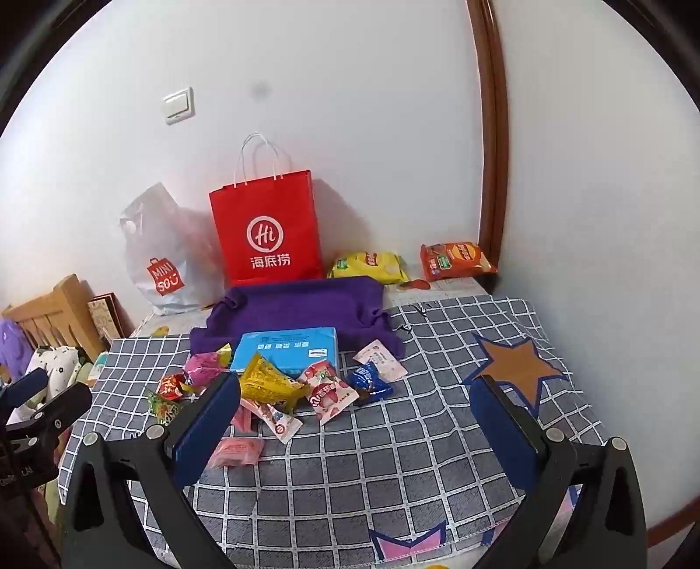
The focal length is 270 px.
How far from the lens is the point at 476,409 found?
0.100 m

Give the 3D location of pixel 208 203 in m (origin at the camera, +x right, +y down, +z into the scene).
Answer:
(-0.384, -0.247, 0.599)

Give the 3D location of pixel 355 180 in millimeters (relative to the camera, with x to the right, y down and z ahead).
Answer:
(1, -287, 621)

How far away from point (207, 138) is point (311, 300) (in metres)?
0.489

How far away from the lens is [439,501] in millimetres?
221

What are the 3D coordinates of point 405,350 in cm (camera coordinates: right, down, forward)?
(8.3, 8.7, 43.9)

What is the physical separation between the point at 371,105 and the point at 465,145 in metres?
0.263

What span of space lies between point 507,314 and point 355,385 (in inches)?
14.21

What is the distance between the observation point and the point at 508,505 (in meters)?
0.195

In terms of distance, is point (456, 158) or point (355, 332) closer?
point (355, 332)

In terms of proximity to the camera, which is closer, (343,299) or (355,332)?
(355,332)

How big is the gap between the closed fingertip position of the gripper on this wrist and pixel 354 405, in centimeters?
25.0

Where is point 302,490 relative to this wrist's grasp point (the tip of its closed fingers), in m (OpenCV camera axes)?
(-0.060, 0.180, 0.115)

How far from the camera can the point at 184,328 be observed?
1.744 ft

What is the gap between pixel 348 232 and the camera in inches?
27.13

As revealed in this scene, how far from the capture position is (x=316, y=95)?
495mm

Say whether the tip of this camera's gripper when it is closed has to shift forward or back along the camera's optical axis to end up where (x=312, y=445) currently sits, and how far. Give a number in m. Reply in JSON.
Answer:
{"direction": "forward", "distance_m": 0.163}

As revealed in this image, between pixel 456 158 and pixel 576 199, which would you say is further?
pixel 456 158

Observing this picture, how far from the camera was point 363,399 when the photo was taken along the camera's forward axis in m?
0.353

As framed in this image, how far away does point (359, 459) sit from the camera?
10.88 inches

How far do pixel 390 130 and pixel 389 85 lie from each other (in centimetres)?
12.3

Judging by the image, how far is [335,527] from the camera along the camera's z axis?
207 mm

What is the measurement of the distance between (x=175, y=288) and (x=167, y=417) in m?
0.363

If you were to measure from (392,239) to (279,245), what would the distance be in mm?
301

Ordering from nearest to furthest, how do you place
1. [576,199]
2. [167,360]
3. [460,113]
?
[576,199] → [167,360] → [460,113]

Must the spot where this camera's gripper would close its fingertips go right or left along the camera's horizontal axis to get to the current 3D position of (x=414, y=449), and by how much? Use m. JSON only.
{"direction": "right", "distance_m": 0.069}

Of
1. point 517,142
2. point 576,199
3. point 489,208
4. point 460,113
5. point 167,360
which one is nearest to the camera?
point 576,199
